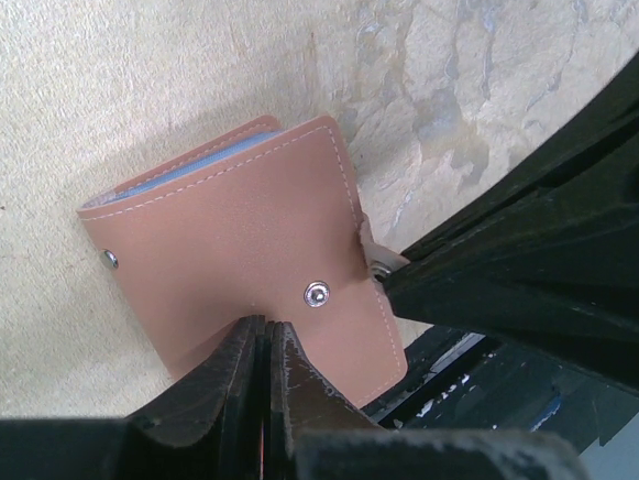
Of the point at (1, 368) and the point at (365, 86), which lies nearer to the camera?
Answer: Of the point at (1, 368) and the point at (365, 86), the lower depth value goes to the point at (1, 368).
What's the camera depth reading for the point at (514, 207)?
Answer: The point at (514, 207) is at a depth of 108 millimeters.
Tell me the distance between the point at (542, 336) and the point at (1, 368).
Answer: The distance of the point at (542, 336) from the point at (1, 368) is about 157 millimeters.
How far is the point at (270, 198) from me, looking through this camera?
Answer: The camera's distance to the point at (270, 198) comes out to 139 millimeters.
the depth at the point at (542, 336)?
Answer: Along the camera's viewing axis, the point at (542, 336) is 124 millimeters out.
What is the distance between the camera and the point at (17, 44)?
Answer: In this image, the depth of the point at (17, 44) is roughly 124 millimeters.
Say the depth of the point at (510, 77).
Answer: The picture puts the point at (510, 77) at a depth of 211 millimeters.
I'd like to know the distance between the point at (270, 198) and the point at (510, 77).
Answer: The actual distance between the point at (270, 198) and the point at (510, 77) is close to 135 millimeters.
